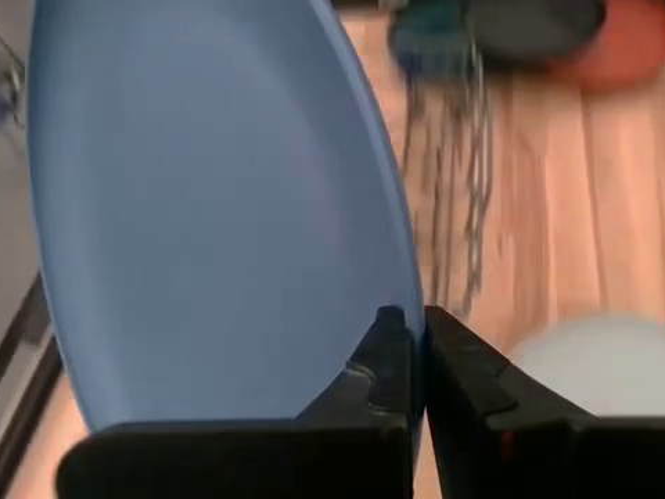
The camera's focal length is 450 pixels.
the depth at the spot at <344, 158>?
Its depth is about 115 mm.

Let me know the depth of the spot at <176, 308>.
Somewhere near 177 mm.

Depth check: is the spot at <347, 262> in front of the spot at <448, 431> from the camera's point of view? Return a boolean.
False

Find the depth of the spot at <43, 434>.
It's 497 mm away.

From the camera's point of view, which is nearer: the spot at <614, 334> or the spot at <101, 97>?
The spot at <101, 97>, it seems.

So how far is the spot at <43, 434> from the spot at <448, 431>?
I'd say 557 mm.

